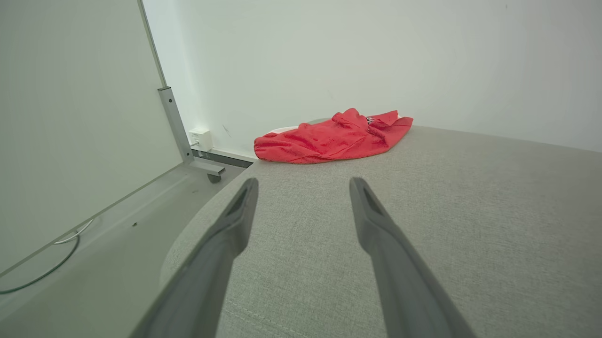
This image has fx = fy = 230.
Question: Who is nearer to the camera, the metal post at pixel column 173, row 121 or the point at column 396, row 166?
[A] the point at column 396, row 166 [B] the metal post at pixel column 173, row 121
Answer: [A] the point at column 396, row 166

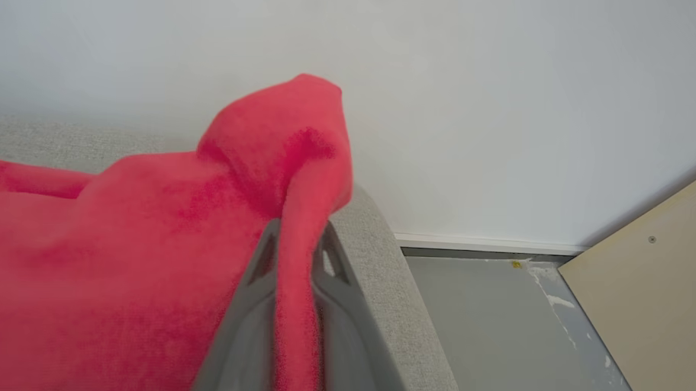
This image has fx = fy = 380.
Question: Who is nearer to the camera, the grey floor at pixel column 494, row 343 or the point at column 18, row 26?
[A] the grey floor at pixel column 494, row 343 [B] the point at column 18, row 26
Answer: [B] the point at column 18, row 26

